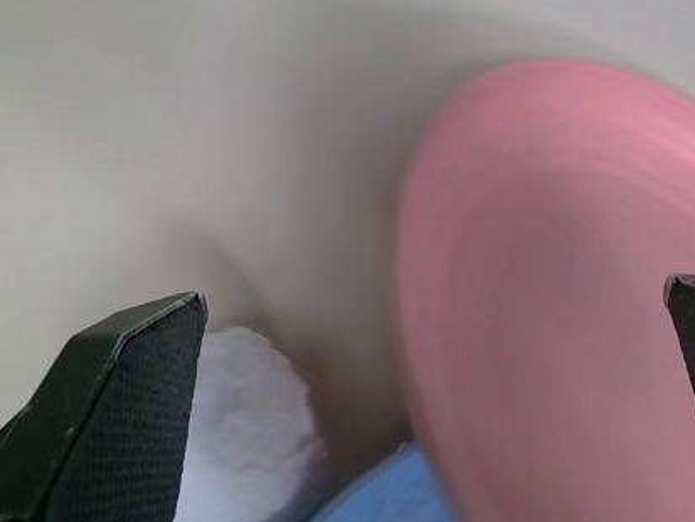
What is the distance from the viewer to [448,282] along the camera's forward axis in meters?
0.18

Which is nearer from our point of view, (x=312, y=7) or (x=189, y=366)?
(x=189, y=366)

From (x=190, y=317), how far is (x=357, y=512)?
2.86 inches

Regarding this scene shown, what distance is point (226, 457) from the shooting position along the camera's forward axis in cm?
13.7

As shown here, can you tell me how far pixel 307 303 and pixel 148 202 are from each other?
0.160 ft

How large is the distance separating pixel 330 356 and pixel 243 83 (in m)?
0.08

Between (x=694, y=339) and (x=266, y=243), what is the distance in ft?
0.37

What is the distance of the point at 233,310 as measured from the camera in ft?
0.56

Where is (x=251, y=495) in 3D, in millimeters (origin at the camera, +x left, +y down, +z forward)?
(19, 48, 135)

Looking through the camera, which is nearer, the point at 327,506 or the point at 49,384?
the point at 49,384

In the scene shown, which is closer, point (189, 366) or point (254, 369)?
point (189, 366)

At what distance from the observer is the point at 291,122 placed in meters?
0.19

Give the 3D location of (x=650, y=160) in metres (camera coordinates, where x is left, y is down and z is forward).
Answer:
(-0.107, -0.035, 0.229)

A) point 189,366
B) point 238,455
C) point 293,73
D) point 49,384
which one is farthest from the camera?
point 293,73

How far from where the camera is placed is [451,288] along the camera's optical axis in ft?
0.59

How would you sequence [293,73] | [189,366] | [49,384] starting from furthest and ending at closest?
[293,73], [189,366], [49,384]

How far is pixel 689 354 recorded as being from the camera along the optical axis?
95mm

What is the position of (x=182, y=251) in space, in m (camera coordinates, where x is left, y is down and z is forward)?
(0.042, -0.003, 0.172)

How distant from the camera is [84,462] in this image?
0.209ft

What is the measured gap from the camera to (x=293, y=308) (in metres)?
0.17

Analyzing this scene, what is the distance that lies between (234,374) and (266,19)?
11.3cm

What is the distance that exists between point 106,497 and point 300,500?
77 mm

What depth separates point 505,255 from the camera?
192mm
